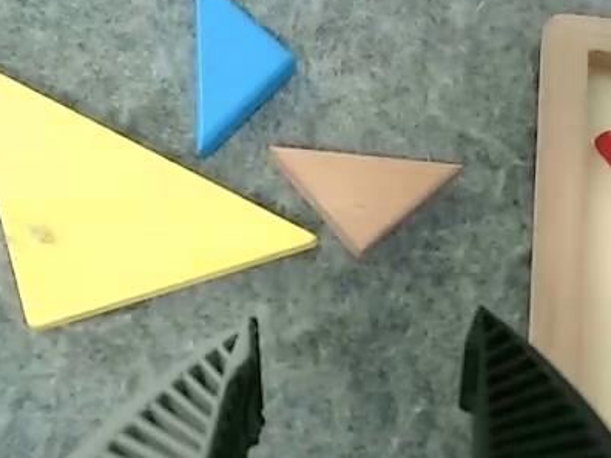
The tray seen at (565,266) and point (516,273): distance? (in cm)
Around 1.1 centimetres.
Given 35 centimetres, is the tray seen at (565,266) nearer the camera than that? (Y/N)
Y.
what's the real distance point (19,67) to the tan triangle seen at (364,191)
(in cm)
Around 8.7 centimetres.
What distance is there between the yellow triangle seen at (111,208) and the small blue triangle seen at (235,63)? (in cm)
Around 4.4 centimetres.
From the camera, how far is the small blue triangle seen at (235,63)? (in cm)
Around 16.7 centimetres.
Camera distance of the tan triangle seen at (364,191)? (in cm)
Around 16.1 centimetres.
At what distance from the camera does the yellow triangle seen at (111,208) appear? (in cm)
Around 16.0 centimetres.
